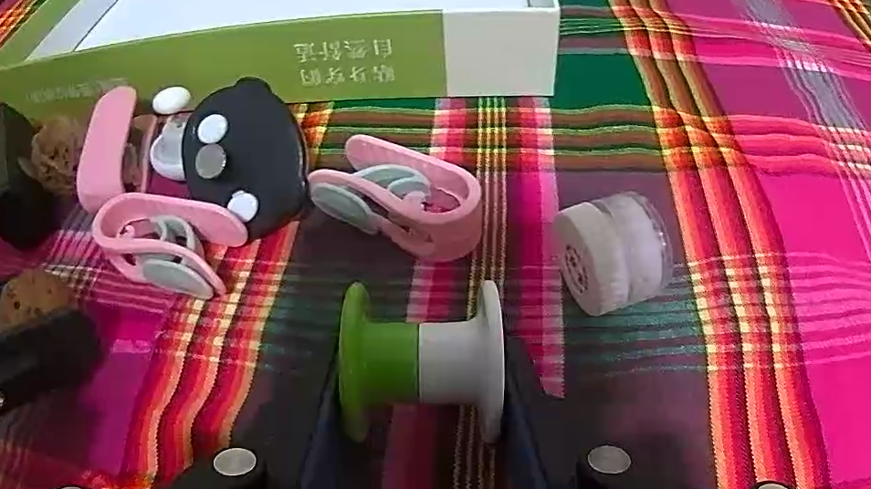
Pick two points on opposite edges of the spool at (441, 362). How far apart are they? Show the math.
Actual span ≈ 3.0 cm
Edges: (338, 362), (504, 362)
Apparent span = 504 - 338 = 166 px
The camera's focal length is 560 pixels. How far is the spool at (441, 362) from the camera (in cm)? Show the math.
Depth = focal length · actual span / apparent span = 560 · 3.0 / 166 = 10.1 cm
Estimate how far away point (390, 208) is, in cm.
14.1
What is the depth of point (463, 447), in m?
0.12
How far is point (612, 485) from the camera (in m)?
0.07
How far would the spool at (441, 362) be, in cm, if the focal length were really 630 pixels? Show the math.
Depth = focal length · actual span / apparent span = 630 · 3.0 / 166 = 11.4 cm
